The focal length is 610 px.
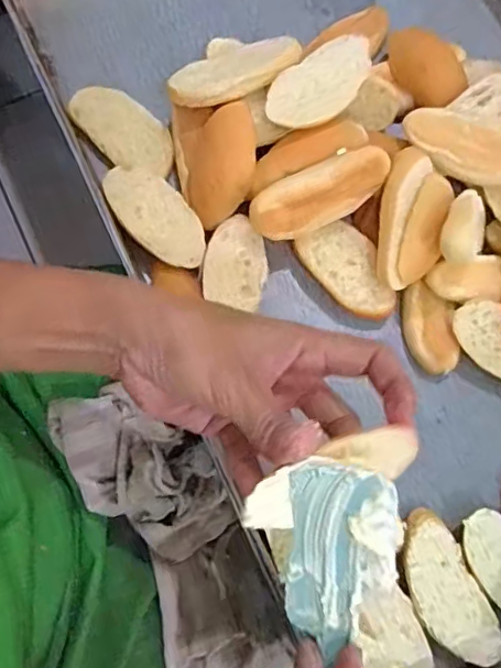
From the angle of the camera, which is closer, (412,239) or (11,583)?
(11,583)

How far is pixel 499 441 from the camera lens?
42.1 centimetres

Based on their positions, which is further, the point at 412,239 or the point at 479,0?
the point at 479,0

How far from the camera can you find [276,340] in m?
0.271

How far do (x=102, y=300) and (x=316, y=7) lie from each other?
0.343 meters

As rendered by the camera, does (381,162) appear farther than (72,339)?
Yes

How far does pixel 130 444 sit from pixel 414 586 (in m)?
0.202

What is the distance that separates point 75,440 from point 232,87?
25.5 cm

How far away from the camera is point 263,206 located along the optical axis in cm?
40.5

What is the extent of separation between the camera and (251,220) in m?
0.414

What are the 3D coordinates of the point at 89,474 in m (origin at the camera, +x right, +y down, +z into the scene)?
(-0.102, 0.089, 0.385)

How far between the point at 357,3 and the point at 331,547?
0.430 metres

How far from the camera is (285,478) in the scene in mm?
234

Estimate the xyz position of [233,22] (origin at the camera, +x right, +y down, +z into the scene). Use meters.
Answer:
(-0.013, -0.242, 0.485)

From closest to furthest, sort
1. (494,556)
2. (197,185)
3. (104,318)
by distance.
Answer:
(104,318) → (494,556) → (197,185)

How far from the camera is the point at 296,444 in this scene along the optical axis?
0.736ft

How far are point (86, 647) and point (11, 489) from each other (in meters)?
0.115

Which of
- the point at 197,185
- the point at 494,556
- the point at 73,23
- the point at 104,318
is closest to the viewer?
the point at 104,318

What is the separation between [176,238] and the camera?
422 millimetres

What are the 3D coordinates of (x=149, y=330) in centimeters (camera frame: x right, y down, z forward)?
(-4.4, -0.1, 26.6)

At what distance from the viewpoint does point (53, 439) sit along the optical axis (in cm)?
39.6

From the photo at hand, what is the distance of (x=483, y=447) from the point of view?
1.376 feet

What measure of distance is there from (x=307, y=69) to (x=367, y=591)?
32.8 cm
